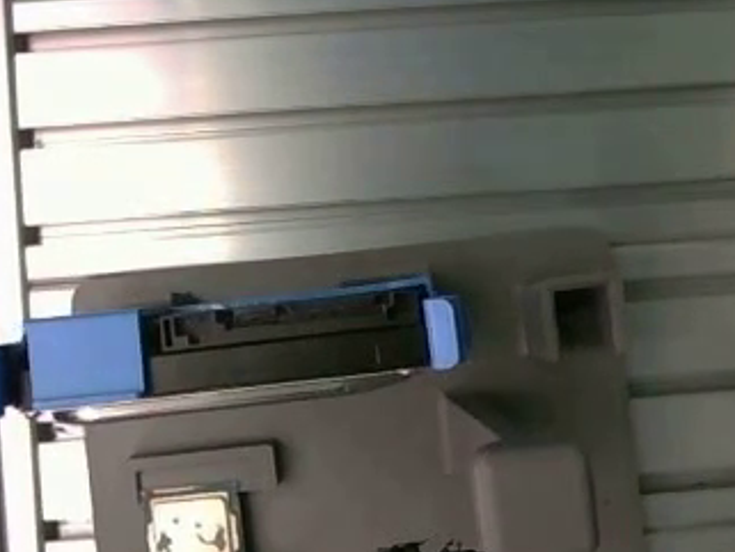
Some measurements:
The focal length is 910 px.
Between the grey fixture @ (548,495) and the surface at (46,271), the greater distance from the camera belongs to the surface at (46,271).
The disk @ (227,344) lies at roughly 21.4 centimeters from the camera.
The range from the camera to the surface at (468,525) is 36.3 centimeters.
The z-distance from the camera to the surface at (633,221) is 37.3 centimeters.
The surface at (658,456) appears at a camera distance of 37.1 centimeters.
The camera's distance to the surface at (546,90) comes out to 37.3 centimeters.
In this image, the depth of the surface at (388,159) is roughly 37.1 centimeters.
